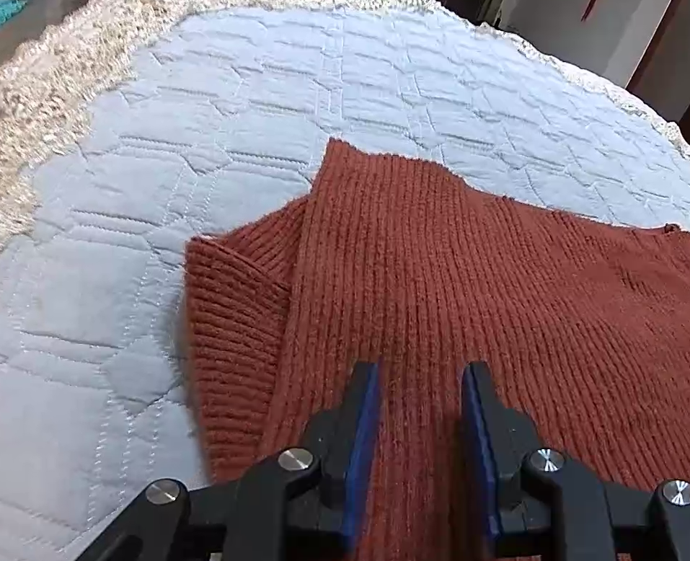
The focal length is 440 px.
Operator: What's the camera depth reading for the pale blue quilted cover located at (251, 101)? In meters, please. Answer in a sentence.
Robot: From where the picture was taken, the pale blue quilted cover located at (251, 101) is about 0.259 m away.
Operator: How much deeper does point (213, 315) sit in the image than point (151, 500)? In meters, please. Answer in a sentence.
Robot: The additional distance from the camera to point (213, 315), beyond point (151, 500), is 0.062 m.
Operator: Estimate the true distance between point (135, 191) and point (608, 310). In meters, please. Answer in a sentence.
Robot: From point (135, 191) to point (608, 310) it is 0.219 m.
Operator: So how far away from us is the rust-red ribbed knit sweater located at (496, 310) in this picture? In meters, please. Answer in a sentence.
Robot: The range from the camera to the rust-red ribbed knit sweater located at (496, 310) is 0.157 m.
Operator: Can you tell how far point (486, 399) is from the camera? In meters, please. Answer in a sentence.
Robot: The distance between the lens and point (486, 399) is 0.098 m.
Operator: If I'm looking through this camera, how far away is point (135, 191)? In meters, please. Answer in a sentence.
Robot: The camera is separated from point (135, 191) by 0.185 m.
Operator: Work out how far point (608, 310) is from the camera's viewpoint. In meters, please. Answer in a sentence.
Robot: Point (608, 310) appears at a camera distance of 0.170 m.
